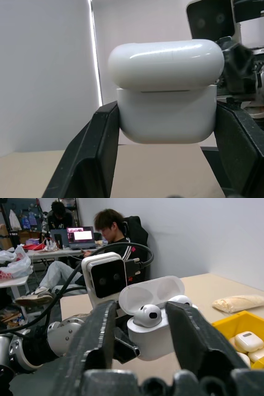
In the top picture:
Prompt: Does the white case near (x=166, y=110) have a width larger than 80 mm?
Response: no

